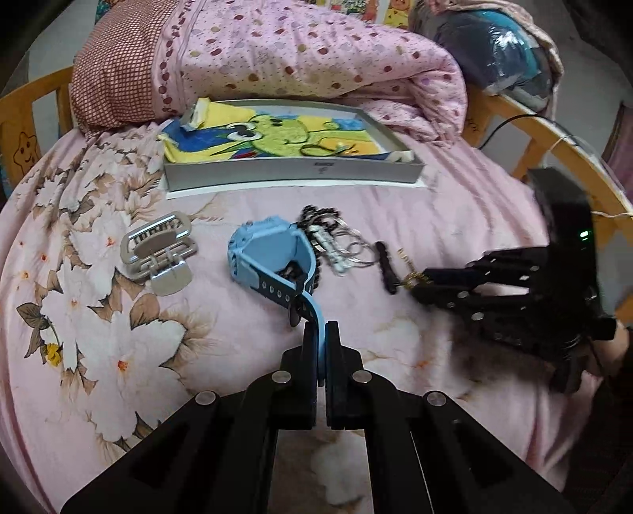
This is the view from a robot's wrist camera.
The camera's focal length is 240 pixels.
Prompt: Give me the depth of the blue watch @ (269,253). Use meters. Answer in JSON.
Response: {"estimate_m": 0.160}

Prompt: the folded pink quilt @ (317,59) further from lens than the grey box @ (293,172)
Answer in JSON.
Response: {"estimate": true}

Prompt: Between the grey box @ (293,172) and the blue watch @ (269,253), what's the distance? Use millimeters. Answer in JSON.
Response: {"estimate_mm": 144}

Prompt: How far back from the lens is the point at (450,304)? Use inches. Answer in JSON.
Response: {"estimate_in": 6.6}

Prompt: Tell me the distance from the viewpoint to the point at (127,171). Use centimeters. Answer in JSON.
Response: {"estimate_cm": 21.8}

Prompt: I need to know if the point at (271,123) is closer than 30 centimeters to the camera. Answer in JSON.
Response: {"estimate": false}

